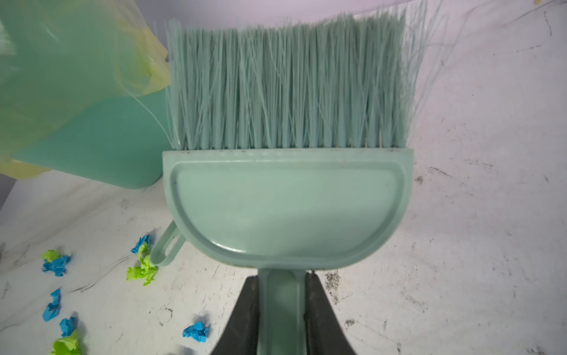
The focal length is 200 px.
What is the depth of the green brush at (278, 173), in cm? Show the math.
Real size ≈ 12.2 cm
Edges: (163, 165), (411, 183)
Apparent size = √((411 - 163)² + (183 - 165)²) = 249 px
Depth = focal length × real size / apparent size = 200 × 12.2 / 249 = 9.8 cm
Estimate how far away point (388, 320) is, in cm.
18.5
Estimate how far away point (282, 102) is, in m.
0.10
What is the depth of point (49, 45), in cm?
17.1
